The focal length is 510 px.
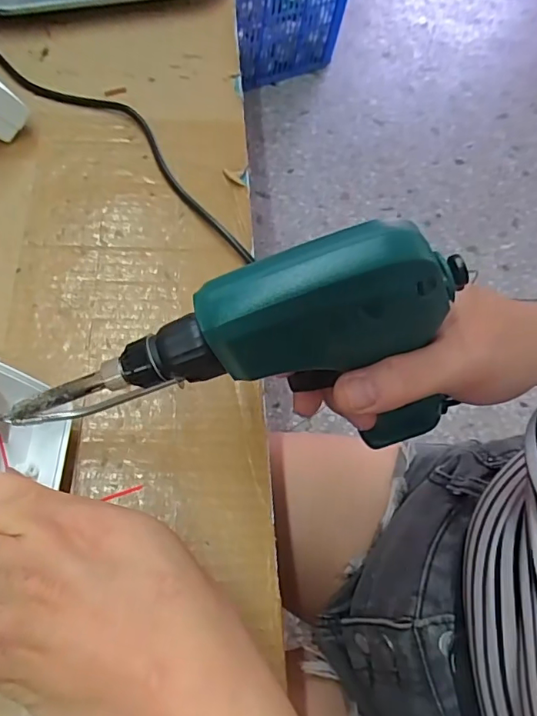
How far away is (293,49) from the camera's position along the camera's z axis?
1741 millimetres

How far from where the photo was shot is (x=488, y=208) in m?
1.606

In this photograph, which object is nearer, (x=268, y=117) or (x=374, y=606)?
(x=374, y=606)

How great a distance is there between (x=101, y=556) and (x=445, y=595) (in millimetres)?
263

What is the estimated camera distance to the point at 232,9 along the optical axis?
0.428 m

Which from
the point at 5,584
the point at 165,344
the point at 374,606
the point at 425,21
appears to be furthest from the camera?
the point at 425,21

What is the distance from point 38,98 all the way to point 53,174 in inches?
2.89

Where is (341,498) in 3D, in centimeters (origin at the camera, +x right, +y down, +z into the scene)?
(5.8, 12.0, 42.7)

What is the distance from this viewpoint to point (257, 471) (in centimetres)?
23.7

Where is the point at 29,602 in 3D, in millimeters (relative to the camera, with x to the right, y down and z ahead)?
(-73, 75, 142)

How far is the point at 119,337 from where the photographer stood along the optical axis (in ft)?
0.853

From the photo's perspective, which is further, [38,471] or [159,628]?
[38,471]

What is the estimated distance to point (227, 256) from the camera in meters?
0.298

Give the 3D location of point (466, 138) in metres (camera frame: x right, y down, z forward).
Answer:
(0.612, -0.687, 1.762)

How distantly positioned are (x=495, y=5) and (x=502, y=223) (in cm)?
133.2

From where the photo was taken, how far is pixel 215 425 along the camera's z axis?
0.246 meters

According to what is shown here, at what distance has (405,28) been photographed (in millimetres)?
2096

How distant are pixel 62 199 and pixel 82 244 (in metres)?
0.038

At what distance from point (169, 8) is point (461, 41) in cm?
211.8

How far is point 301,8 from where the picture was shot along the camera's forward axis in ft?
5.623

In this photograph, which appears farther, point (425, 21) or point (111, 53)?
point (425, 21)

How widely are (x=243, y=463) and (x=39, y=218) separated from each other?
0.190m

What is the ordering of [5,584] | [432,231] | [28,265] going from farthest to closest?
[432,231] > [28,265] > [5,584]
